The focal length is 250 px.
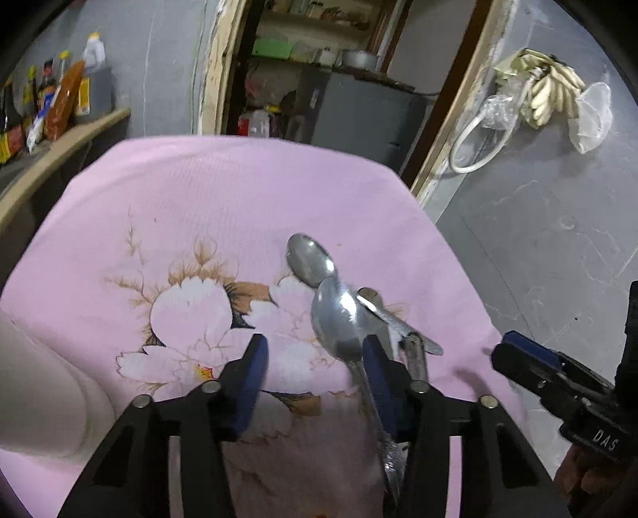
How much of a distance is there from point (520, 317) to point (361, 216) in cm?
61.9

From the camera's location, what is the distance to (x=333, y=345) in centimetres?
13.8

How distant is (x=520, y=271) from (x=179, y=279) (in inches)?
30.13

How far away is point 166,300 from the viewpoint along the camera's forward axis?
12.9cm

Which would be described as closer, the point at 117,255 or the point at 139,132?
the point at 117,255

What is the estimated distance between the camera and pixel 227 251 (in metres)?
0.17

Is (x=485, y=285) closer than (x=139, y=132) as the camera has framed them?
No

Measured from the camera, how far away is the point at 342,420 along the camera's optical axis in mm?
111

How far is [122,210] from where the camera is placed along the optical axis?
0.524ft

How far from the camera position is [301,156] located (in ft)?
0.99

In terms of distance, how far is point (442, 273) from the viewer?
0.23m

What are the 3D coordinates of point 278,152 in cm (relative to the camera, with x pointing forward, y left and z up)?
(29.0, 4.8, 16.5)

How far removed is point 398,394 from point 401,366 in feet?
0.06

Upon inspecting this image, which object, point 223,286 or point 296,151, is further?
point 296,151

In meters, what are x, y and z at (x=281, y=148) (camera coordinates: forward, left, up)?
(0.302, 0.046, 0.178)

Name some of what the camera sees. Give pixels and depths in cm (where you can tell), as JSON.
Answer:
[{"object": "wooden counter", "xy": [68, 147]}, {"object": "grey floor", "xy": [538, 238]}, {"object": "pink flowered cloth", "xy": [207, 191], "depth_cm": 20.3}, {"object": "grey cabinet", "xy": [359, 115], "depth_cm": 85.1}]

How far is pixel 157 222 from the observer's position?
0.538 feet

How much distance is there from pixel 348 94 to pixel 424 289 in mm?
930
